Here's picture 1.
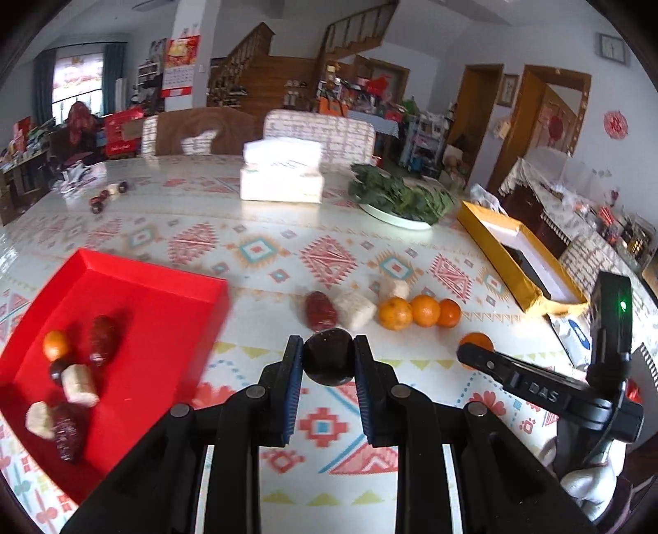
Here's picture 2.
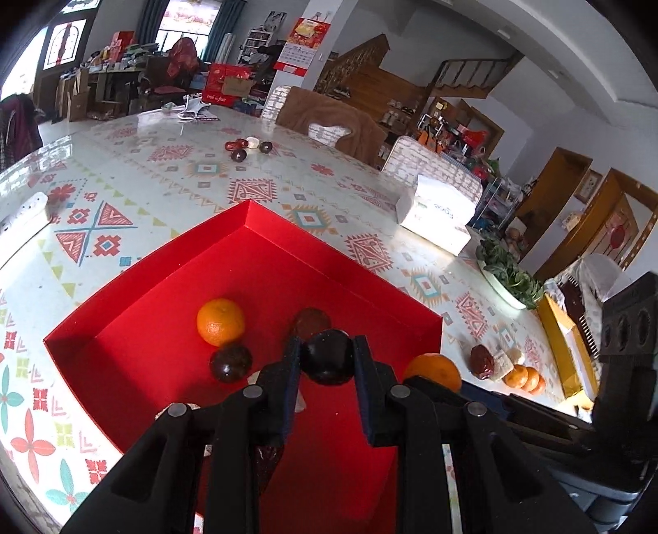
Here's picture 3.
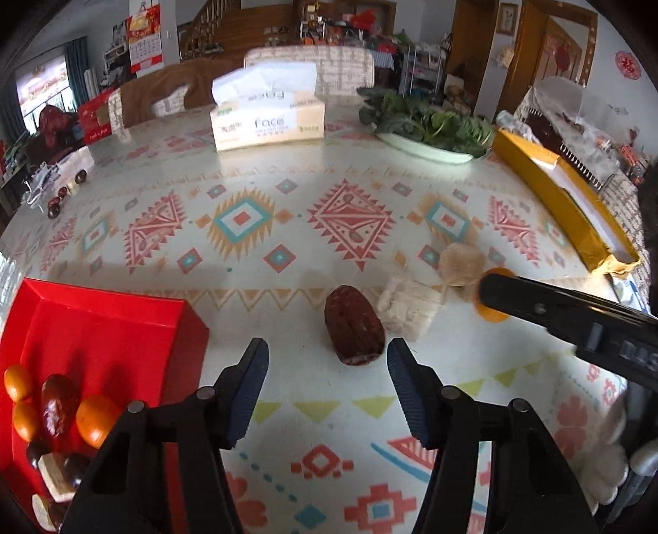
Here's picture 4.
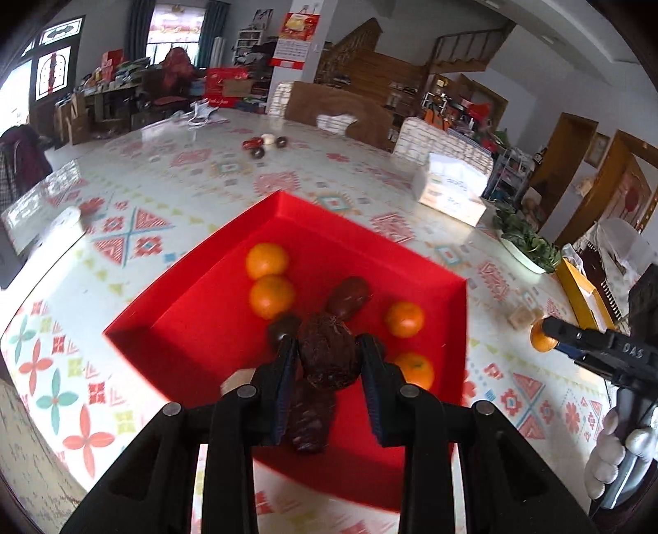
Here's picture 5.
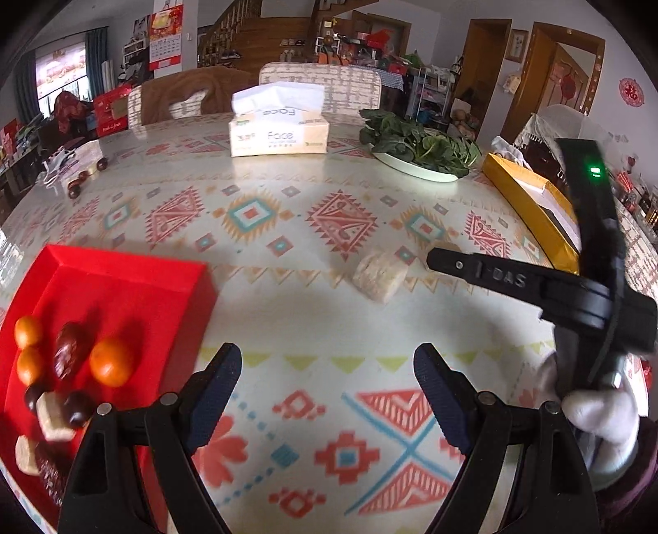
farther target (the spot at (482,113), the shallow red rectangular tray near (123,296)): The spot at (482,113)
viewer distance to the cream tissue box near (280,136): 30.5 centimetres
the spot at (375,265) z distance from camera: 17.2 centimetres
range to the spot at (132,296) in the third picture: 10.9 centimetres
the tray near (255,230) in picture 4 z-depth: 26.3 centimetres
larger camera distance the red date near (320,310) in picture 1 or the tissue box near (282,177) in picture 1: The tissue box
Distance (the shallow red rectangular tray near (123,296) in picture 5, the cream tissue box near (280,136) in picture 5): 27.6 centimetres
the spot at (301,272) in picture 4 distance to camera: 24.0 centimetres
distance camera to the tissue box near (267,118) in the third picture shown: 25.1 centimetres
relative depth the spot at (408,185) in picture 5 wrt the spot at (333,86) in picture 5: -34.3 centimetres
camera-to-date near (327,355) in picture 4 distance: 10.4 centimetres
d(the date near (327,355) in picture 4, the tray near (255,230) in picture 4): 19.5 centimetres
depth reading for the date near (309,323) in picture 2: 18.0 centimetres
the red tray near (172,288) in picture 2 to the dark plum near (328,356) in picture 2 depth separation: 6.6 centimetres
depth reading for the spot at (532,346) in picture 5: 17.3 centimetres
